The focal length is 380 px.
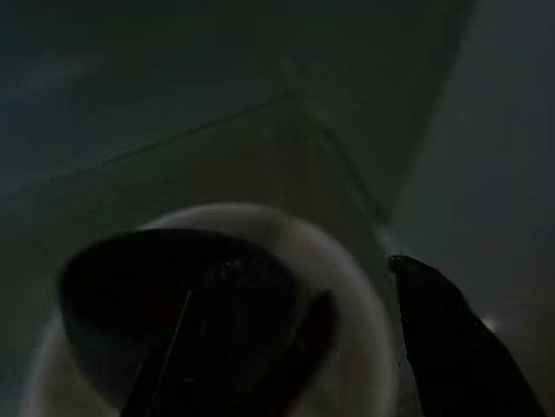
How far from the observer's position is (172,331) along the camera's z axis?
7.7 centimetres

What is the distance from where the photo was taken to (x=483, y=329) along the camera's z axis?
0.079 metres

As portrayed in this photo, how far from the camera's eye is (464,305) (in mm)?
86

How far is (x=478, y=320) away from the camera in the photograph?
82 mm

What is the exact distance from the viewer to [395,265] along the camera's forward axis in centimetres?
10.8

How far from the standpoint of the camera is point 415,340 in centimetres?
9.1

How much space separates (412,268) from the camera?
10.2cm
